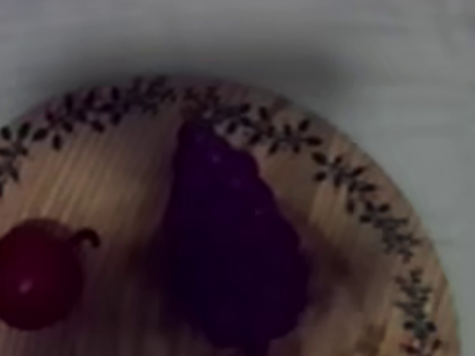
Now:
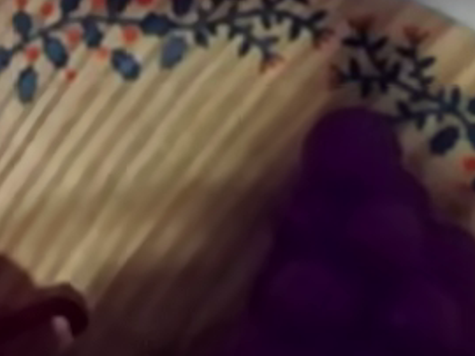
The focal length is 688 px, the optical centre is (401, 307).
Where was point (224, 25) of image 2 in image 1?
[134, 102]
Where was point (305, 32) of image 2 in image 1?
[167, 98]
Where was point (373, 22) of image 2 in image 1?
[193, 87]
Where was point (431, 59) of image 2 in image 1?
[218, 96]
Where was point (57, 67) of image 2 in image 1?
[68, 132]
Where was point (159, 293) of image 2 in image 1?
[129, 219]
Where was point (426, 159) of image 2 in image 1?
[227, 136]
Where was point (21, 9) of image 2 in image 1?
[48, 110]
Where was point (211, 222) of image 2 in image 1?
[146, 183]
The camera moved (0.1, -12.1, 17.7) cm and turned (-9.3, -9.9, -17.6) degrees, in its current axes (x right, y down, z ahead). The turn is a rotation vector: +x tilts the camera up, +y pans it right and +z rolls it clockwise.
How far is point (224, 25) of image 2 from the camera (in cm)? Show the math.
In image 1: (134, 102)
Lens distortion: too large to triangulate
Depth by eye ~ 12.8 cm
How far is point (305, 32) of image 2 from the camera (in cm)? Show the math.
In image 1: (167, 98)
Lens distortion: too large to triangulate
Depth by eye ~ 13.2 cm
